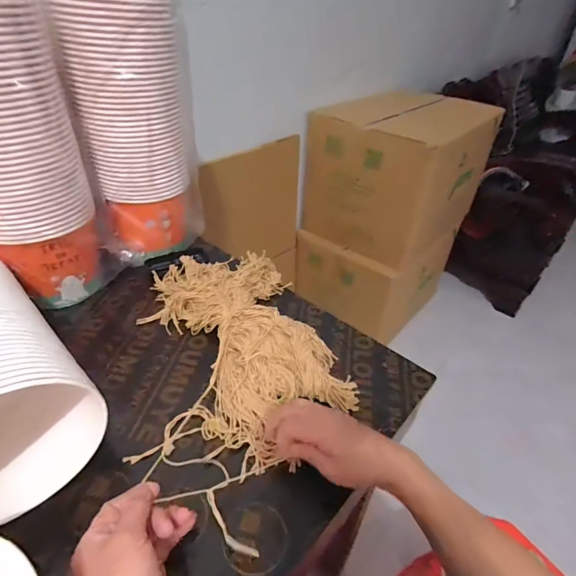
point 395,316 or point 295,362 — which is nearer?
point 295,362

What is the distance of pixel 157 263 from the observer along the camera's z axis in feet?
2.377

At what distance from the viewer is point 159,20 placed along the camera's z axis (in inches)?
20.36

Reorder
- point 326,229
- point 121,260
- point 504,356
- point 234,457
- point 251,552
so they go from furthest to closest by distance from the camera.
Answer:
point 504,356 > point 326,229 > point 121,260 > point 234,457 > point 251,552

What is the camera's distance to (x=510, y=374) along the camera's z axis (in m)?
1.675

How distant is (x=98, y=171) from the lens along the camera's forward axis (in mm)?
604

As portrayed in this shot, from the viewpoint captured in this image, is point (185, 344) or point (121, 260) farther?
point (121, 260)

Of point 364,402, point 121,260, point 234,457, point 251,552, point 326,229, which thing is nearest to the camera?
point 251,552

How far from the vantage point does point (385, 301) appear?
150.7cm

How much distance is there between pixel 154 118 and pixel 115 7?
13.5 centimetres

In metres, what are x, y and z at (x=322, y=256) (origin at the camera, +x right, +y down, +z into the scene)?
(0.139, -0.125, 1.515)

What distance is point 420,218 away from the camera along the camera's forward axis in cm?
126.8

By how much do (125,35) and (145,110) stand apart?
92 mm

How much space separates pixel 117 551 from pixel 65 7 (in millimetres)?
600

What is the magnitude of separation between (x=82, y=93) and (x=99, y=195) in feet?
0.478

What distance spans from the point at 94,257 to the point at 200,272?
170 mm

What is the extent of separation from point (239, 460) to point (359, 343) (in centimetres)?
24.7

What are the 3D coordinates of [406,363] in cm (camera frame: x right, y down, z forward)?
(17.2, 10.9, 55.3)

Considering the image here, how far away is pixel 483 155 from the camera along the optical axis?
1.470 meters

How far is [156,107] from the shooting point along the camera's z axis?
1.851 feet

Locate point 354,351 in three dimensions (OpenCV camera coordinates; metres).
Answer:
(0.100, 0.096, 0.572)

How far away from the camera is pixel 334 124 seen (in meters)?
1.245
